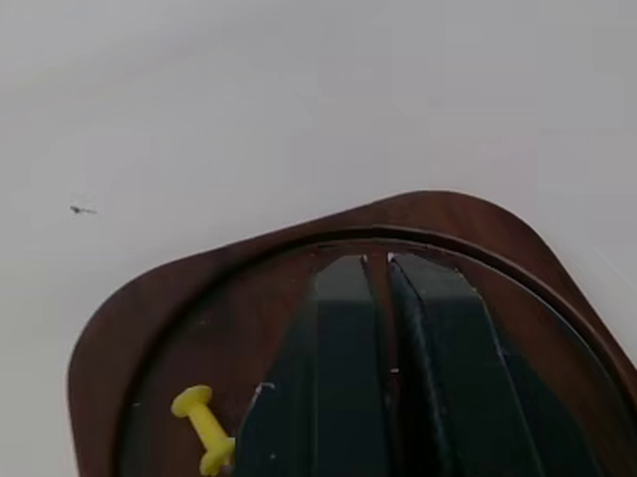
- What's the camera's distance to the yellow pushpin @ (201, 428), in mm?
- 106mm
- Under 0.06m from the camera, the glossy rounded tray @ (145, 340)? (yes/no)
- no
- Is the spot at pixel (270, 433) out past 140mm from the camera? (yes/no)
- no
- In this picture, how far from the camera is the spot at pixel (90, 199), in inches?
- 5.9in
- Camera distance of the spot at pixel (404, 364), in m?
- 0.076m
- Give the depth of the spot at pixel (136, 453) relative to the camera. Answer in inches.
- 4.1in
